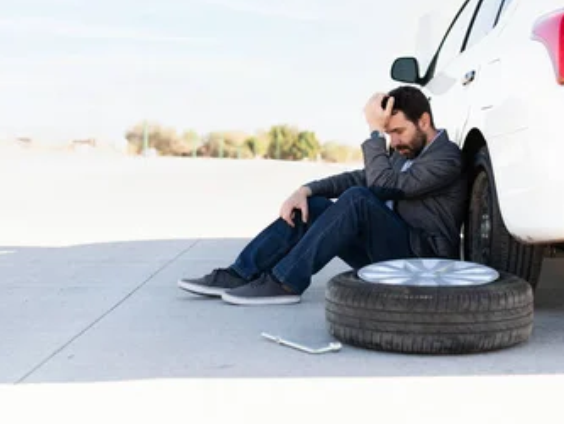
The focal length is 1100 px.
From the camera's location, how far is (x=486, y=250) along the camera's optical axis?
564cm

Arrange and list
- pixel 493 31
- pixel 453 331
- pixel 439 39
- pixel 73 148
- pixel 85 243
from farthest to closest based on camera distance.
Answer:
pixel 73 148 > pixel 85 243 > pixel 439 39 > pixel 493 31 > pixel 453 331

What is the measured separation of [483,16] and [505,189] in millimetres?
1556

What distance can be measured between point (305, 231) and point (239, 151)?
52729 millimetres

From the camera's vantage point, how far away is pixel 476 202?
5.88 metres

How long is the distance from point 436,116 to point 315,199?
1.28m

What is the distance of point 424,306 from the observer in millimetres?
4515

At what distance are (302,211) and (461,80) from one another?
3.92ft

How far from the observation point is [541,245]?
5183mm

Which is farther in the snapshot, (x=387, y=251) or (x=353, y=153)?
(x=353, y=153)

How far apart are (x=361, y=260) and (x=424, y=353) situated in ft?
4.77

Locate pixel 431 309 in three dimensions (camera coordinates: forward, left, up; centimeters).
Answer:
(450, -61, -40)

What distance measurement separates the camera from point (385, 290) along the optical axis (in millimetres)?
4651

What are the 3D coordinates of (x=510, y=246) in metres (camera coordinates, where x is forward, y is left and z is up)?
(5.39, -1.12, -0.17)

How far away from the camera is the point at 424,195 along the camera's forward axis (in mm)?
5923

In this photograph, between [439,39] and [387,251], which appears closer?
[387,251]

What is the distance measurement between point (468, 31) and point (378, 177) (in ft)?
4.30

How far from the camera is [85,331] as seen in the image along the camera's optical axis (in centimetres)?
523

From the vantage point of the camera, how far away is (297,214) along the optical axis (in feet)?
19.8

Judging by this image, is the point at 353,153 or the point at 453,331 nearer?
the point at 453,331

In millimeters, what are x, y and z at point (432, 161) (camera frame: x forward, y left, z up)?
(5776, -792, 262)

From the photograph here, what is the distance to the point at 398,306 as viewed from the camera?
14.9ft

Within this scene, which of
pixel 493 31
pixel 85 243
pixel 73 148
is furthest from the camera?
pixel 73 148
